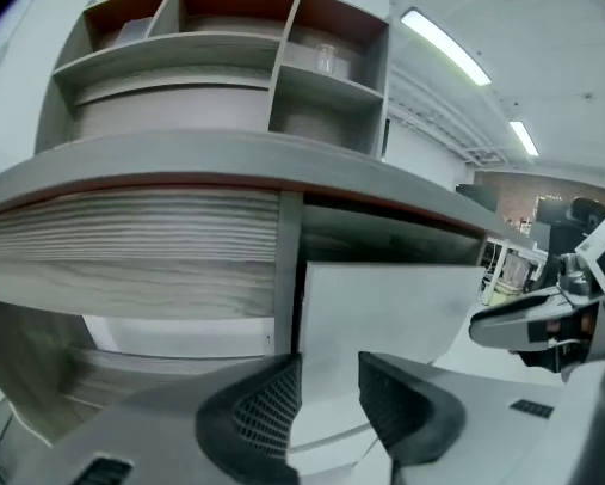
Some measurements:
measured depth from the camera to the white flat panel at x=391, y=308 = 10.0 centimeters.
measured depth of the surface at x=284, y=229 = 9.0 centimeters.
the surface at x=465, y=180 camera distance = 365.8 centimeters.
